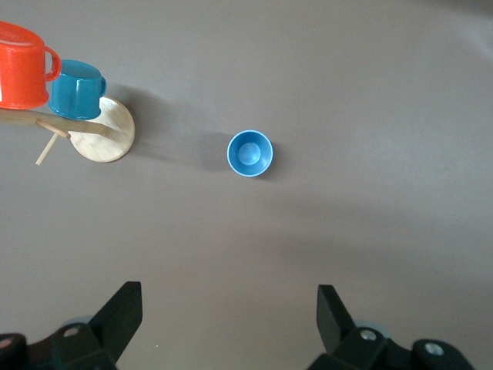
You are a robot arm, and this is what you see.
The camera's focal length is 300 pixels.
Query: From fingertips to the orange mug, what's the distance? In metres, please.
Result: It measures 0.338 metres.
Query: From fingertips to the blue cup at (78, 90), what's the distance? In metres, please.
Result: It measures 0.428 metres.
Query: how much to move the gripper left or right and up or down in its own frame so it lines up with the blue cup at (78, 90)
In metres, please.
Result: It's 0.247 metres to the left and 0.184 metres up in the gripper's frame.
